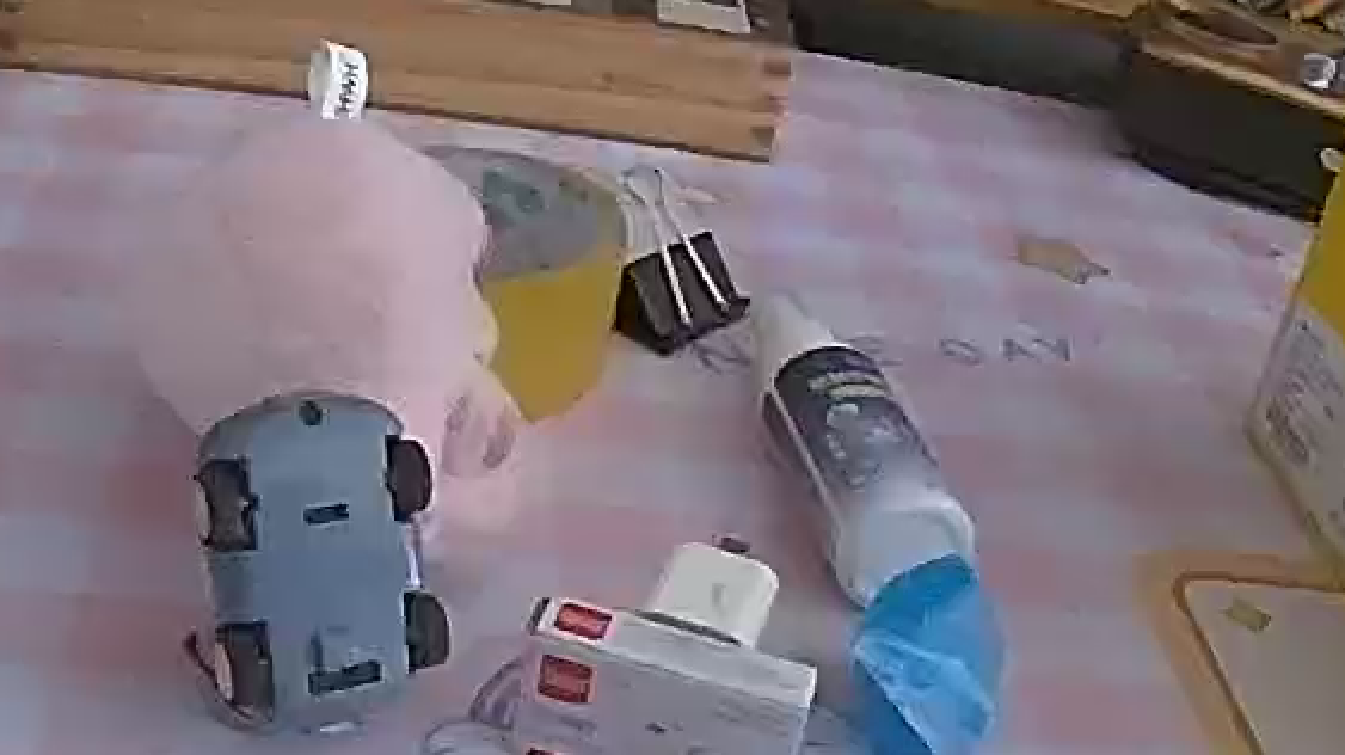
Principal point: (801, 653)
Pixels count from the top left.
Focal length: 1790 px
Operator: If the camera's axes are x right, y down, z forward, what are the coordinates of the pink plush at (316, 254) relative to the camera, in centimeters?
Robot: -8.3, -7.3, 35.5
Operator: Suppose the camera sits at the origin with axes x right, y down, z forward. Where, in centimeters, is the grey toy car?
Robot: -7.3, -2.1, 31.6
